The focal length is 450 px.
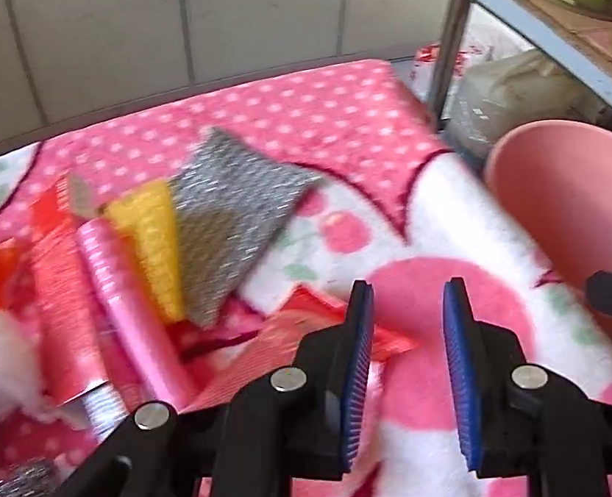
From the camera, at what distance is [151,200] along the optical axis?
0.239 m

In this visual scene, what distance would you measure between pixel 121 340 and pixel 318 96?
234 millimetres

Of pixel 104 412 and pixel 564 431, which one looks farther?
pixel 104 412

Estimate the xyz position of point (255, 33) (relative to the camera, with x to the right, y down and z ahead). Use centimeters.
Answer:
(-14.1, -50.7, 100.4)

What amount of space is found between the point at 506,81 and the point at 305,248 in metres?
0.485

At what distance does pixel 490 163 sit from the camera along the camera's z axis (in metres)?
0.356

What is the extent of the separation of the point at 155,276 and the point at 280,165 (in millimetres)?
123

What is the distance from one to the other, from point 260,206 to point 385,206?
8.1 centimetres

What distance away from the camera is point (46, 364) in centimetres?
20.9

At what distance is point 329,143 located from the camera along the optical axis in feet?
1.057

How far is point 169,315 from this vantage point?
0.226 metres

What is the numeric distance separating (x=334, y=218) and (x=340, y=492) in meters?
0.164

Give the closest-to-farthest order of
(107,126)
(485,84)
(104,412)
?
1. (104,412)
2. (107,126)
3. (485,84)

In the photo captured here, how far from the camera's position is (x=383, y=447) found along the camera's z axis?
204mm

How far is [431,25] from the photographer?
3.741 ft

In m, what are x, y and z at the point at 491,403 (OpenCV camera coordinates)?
(0.032, 0.030, 0.075)

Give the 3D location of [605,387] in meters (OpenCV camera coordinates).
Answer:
(0.156, 0.084, 0.201)

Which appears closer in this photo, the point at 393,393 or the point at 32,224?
the point at 393,393

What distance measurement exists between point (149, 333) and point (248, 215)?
100 mm

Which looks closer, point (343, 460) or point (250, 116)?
point (343, 460)

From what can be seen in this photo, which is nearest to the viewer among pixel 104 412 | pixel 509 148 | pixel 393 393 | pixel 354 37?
pixel 104 412

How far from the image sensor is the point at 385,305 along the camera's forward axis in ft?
0.820

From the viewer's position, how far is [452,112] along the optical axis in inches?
26.62
